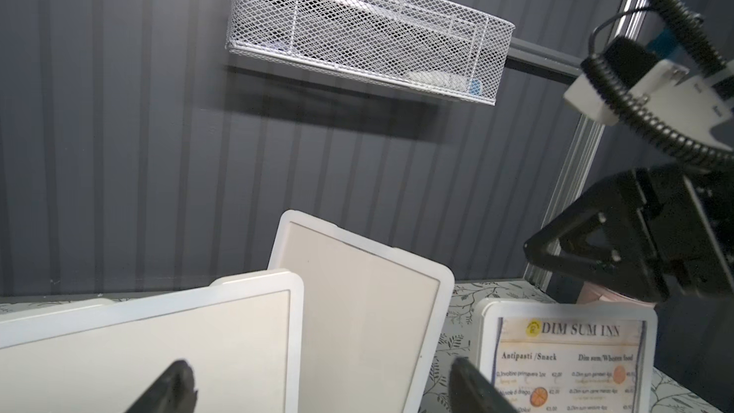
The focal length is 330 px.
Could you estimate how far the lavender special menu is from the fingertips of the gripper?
25.0 cm from the fingertips.

